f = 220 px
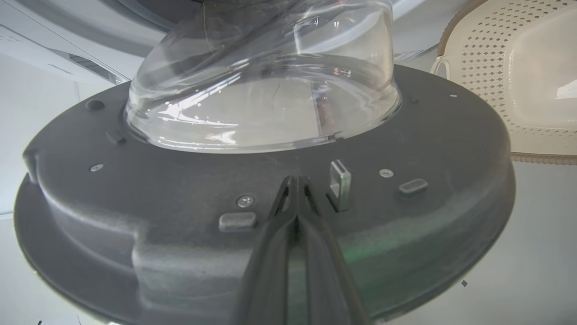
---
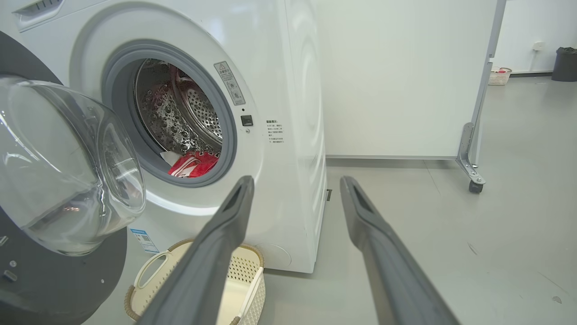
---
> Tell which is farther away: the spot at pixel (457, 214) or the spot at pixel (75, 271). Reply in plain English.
The spot at pixel (457, 214) sits farther back.
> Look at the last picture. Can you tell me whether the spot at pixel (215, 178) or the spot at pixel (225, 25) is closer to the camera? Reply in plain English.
The spot at pixel (225, 25), I think.
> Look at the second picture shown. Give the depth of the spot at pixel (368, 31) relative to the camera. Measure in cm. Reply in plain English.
About 68 centimetres from the camera.
